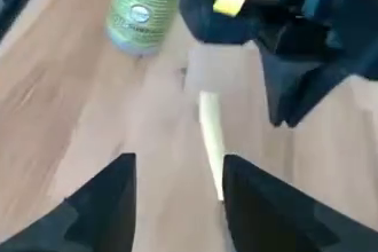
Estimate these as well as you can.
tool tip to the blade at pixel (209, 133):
25.2 cm.
